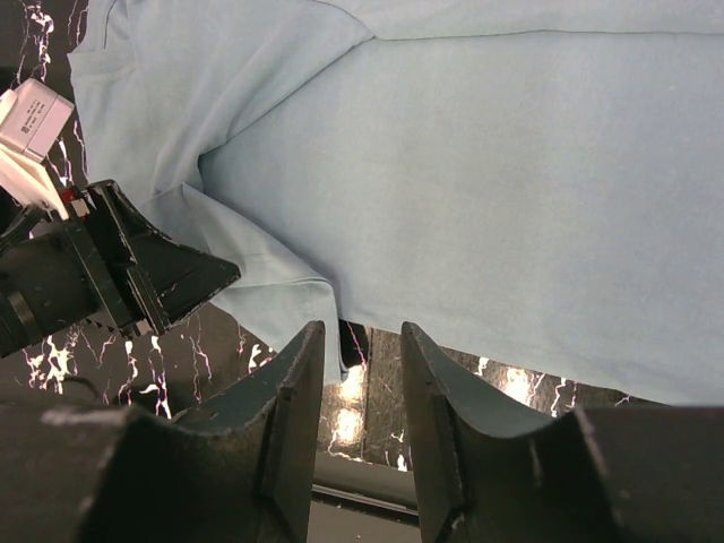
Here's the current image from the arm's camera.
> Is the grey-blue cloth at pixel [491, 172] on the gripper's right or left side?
right
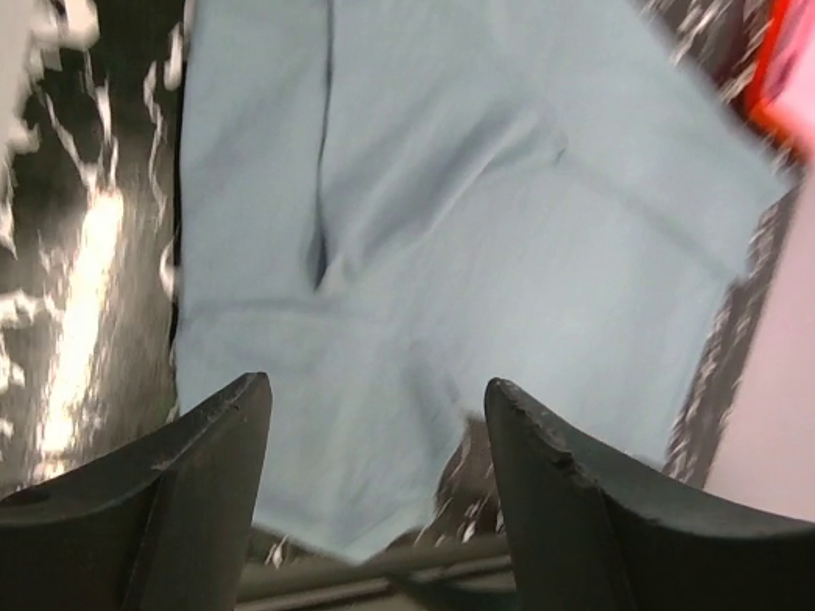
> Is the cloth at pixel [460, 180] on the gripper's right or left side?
right
